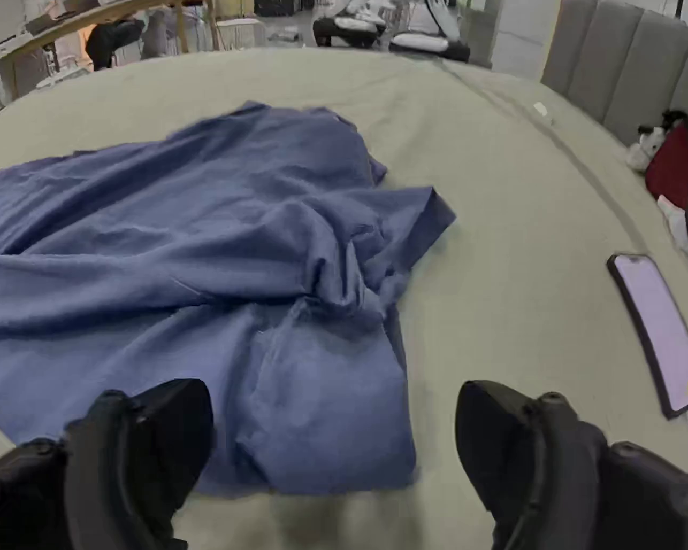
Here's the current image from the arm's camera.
### Compute the depth of the point at 555,303 in camera coordinates. (in millimeters) No need to be exact. Answer in a sentence.
The picture puts the point at 555,303 at a depth of 185 mm.

### Need depth of the point at 336,228 from the camera. (in millimeters) No need to be exact. Answer in a sentence.
The distance from the camera to the point at 336,228 is 177 mm.

### Which is closer to the camera if you compare the point at 281,223 and the point at 517,47? Answer in a sentence.
Between the point at 281,223 and the point at 517,47, the lens is nearest to the point at 281,223.

### Less than 90 mm from the camera: is that where the point at 536,293 is? True or false?
False.

### Can you tell how far the point at 314,264 is from the camera? (in millimeters) No need to be exact. Answer in a sentence.
Along the camera's viewing axis, the point at 314,264 is 155 mm out.

### Could you work out the distance between the point at 311,58 and the point at 314,264? (in millimeters) No need to be exact. Answer in a sentence.
The point at 311,58 and the point at 314,264 sit about 641 mm from each other.

### i need the depth for the point at 311,58
(in millimeters) No need to be exact. Answer in a sentence.
The distance between the lens and the point at 311,58 is 571 mm.

